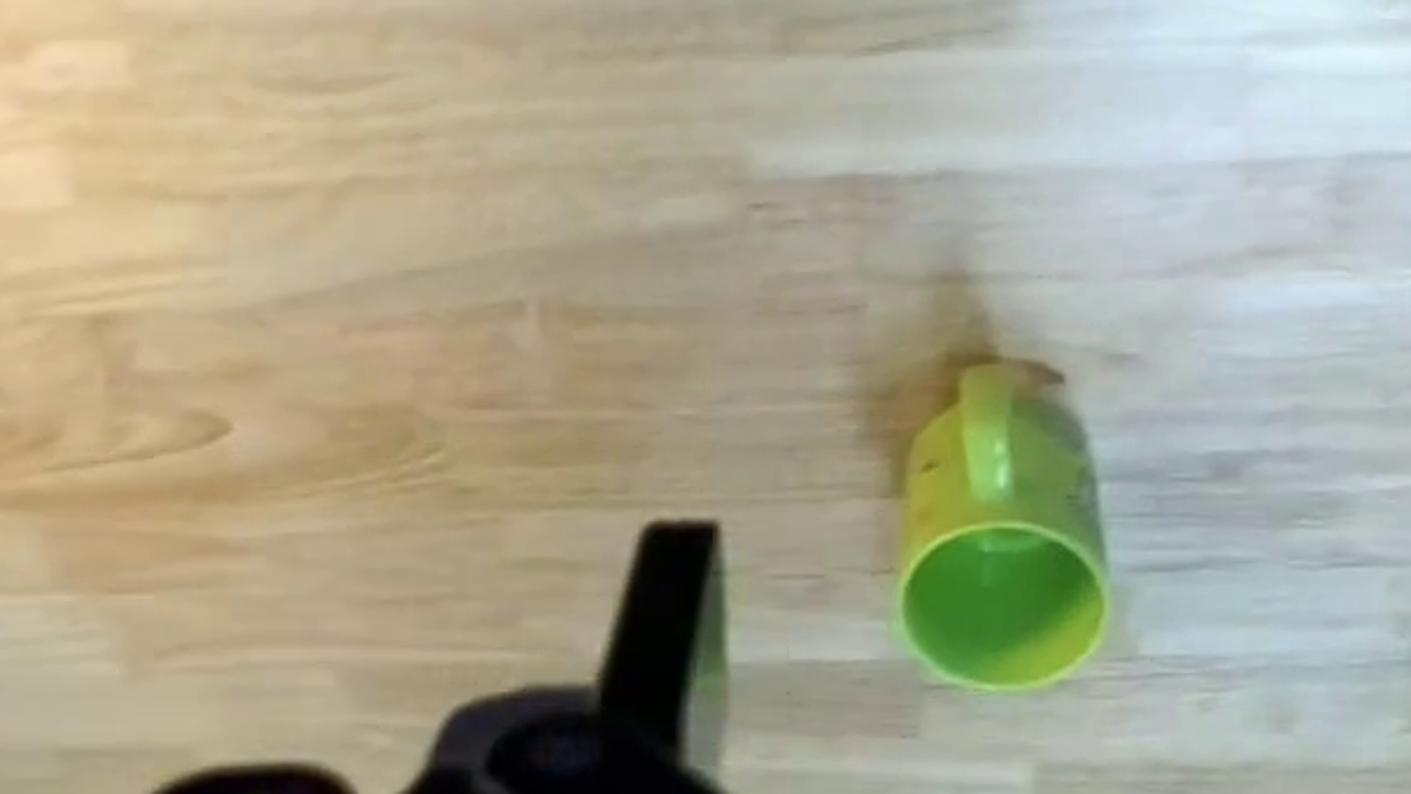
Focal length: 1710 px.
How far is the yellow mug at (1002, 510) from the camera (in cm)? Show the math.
Real size ≈ 13.3 cm
Opposite edges: (1002, 364), (1002, 688)
Apparent size = 688 - 364 = 324 px
Depth = focal length * real size / apparent size = 1710 * 13.3 / 324 = 70.2 cm
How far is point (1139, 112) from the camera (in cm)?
65.9
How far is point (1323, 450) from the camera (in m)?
0.74
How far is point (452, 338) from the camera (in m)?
0.73
